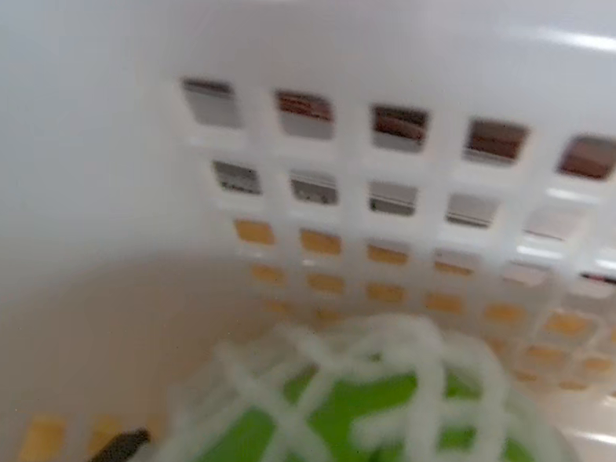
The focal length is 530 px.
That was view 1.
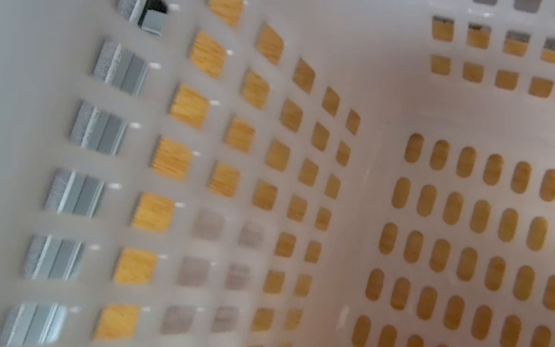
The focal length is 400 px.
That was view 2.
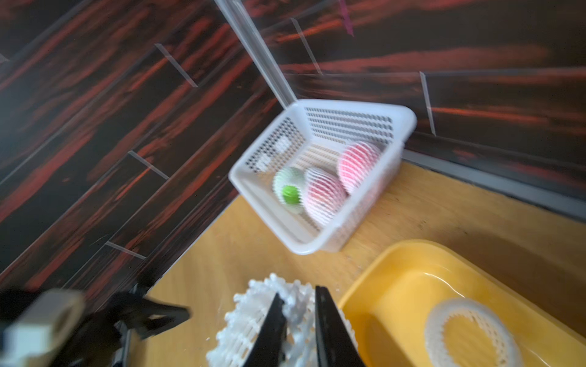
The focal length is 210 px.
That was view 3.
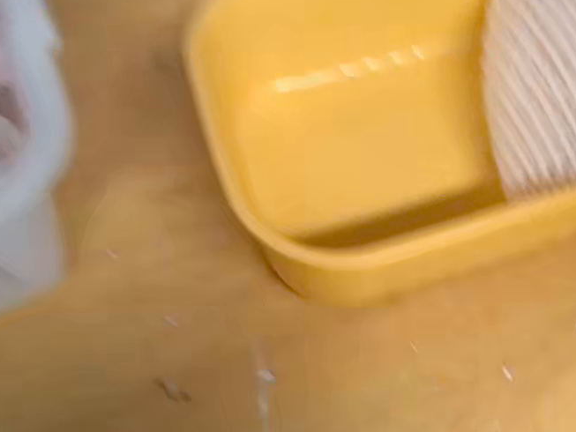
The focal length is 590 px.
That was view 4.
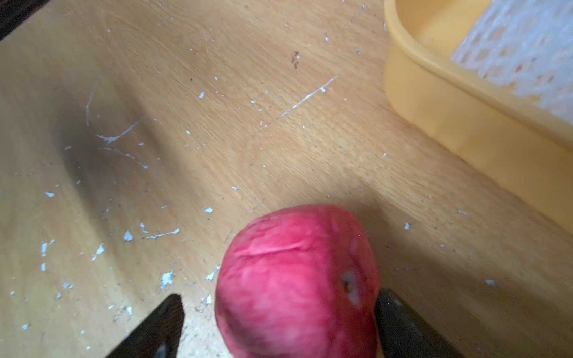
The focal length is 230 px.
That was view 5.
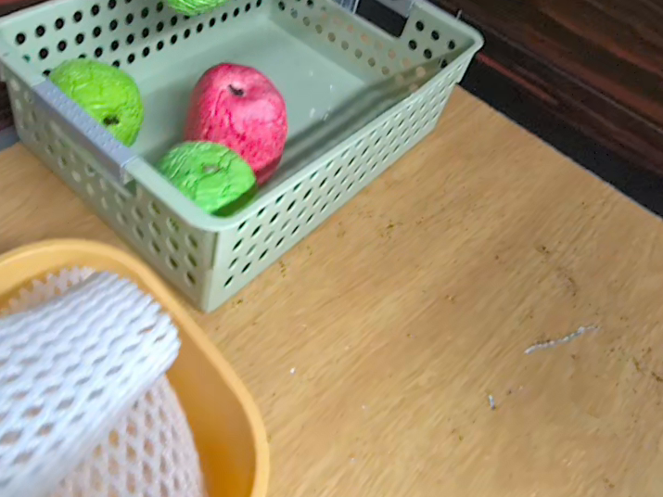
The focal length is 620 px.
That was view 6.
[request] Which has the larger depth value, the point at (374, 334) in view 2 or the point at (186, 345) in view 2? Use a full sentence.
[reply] Between the point at (374, 334) in view 2 and the point at (186, 345) in view 2, the more distant from the lens is the point at (374, 334) in view 2.
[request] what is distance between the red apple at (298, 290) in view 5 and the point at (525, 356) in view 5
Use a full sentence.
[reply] The Euclidean distance from the red apple at (298, 290) in view 5 to the point at (525, 356) in view 5 measures 12.9 centimeters.
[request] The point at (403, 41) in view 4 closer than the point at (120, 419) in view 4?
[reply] No.
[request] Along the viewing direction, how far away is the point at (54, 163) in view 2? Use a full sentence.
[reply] The depth of the point at (54, 163) in view 2 is 7.4 centimeters.
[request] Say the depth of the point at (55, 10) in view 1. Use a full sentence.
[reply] The distance between the lens and the point at (55, 10) in view 1 is 5.4 centimeters.
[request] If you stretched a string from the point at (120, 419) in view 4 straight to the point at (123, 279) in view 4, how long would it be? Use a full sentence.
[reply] The actual distance between the point at (120, 419) in view 4 and the point at (123, 279) in view 4 is close to 6.5 centimeters.
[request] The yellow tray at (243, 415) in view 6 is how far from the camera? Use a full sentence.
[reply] Along the camera's viewing axis, the yellow tray at (243, 415) in view 6 is 25.9 centimeters out.
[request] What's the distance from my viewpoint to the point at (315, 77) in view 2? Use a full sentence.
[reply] The photo places the point at (315, 77) in view 2 at a depth of 11.3 centimeters.
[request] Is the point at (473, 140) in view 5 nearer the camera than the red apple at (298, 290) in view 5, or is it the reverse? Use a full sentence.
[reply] Looking at the point at (473, 140) in view 5 and the red apple at (298, 290) in view 5, the camera sits closer to the red apple at (298, 290) in view 5.
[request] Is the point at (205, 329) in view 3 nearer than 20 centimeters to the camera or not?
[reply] No.
